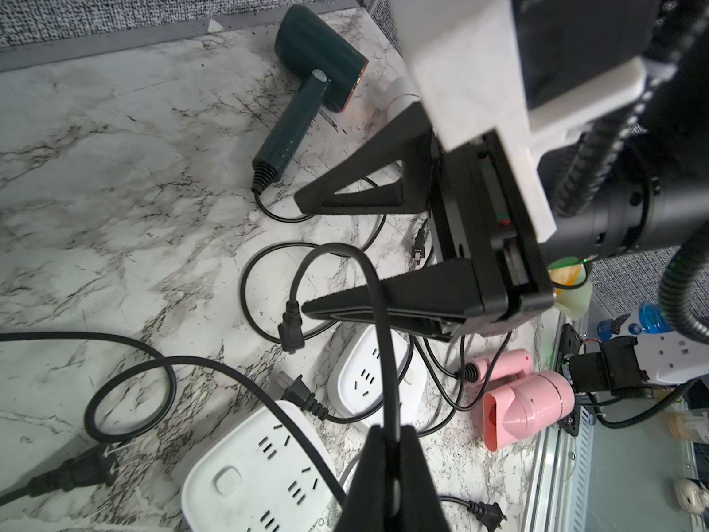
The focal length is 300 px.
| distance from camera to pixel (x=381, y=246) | 40.8 cm |
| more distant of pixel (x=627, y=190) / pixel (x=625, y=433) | pixel (x=625, y=433) |
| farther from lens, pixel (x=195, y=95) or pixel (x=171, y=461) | pixel (x=195, y=95) |
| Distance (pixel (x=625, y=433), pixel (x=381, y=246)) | 65.2 cm |
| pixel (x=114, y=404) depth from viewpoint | 23.6 cm |
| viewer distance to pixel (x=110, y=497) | 21.9 cm |
